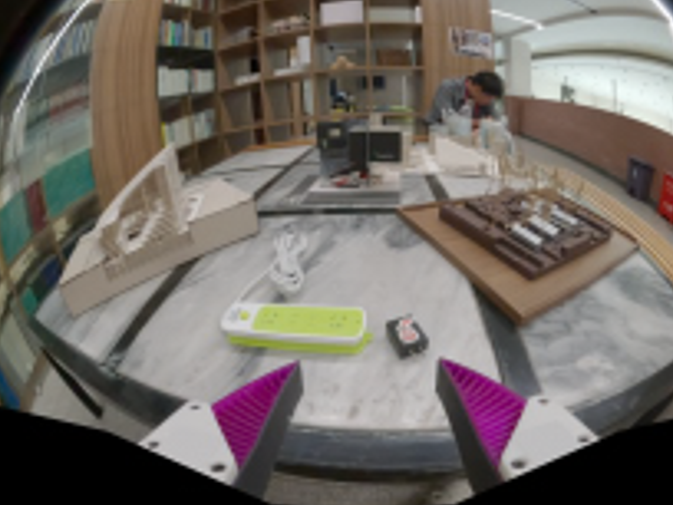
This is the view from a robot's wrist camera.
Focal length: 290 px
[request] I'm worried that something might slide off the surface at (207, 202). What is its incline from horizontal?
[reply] 2 degrees
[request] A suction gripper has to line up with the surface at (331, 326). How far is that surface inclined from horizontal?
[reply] 1 degree
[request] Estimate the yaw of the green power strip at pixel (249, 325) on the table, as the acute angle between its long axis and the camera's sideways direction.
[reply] 8 degrees
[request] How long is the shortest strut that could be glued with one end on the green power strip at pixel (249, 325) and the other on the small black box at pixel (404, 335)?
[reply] 1 in
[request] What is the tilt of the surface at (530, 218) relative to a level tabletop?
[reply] 10 degrees
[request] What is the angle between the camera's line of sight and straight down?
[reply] 60 degrees
